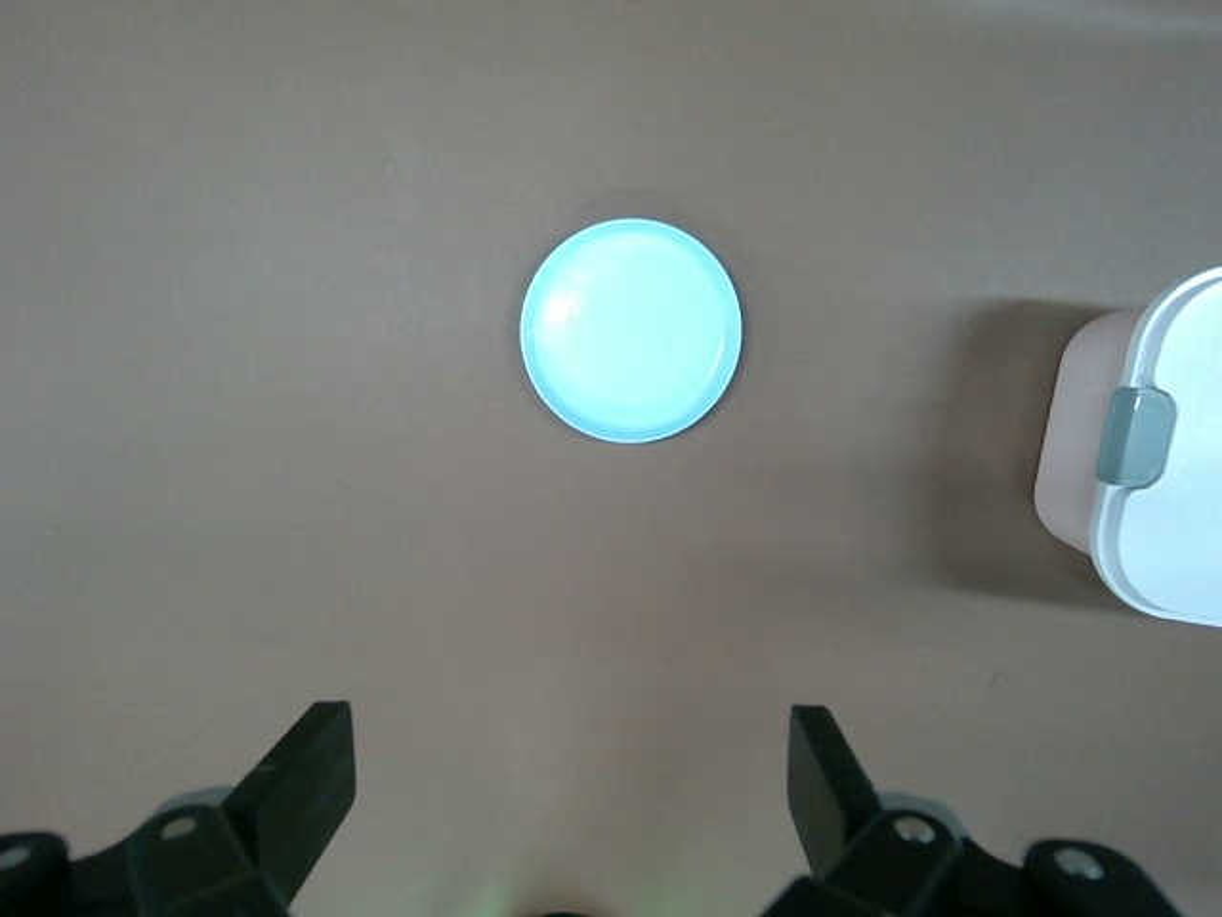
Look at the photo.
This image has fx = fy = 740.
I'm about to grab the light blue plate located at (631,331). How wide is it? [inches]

7.4 inches.

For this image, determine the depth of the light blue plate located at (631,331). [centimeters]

63.4 centimeters.

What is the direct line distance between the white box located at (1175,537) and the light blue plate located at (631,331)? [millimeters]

421 millimeters.

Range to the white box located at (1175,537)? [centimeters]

49.0 centimeters.

